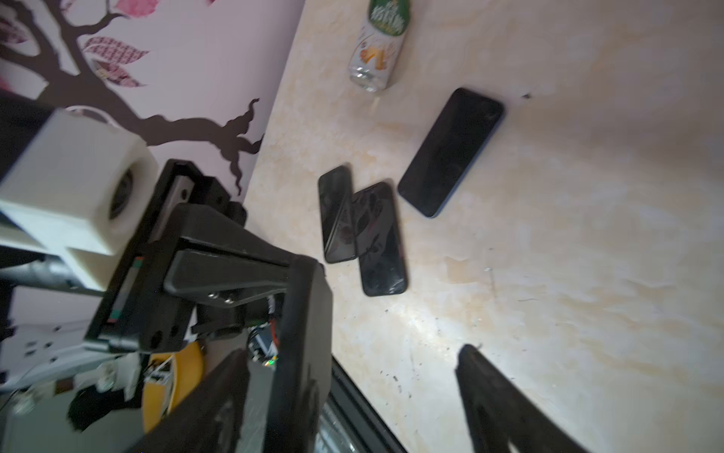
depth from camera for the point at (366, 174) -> 16.1 inches
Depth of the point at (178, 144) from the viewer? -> 23.5 inches
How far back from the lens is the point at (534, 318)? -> 9.7 inches
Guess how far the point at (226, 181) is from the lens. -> 27.5 inches
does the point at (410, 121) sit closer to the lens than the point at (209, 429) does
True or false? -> False
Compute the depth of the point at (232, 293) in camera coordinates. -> 6.4 inches
